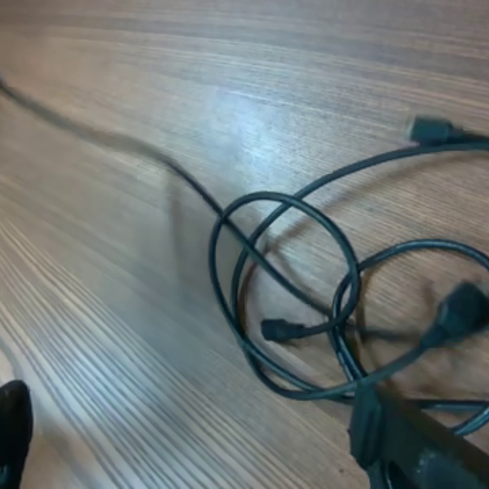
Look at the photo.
How far away does the plug located at x=466, y=307 sit from the point where this was shot?
Approx. 24.9 cm.

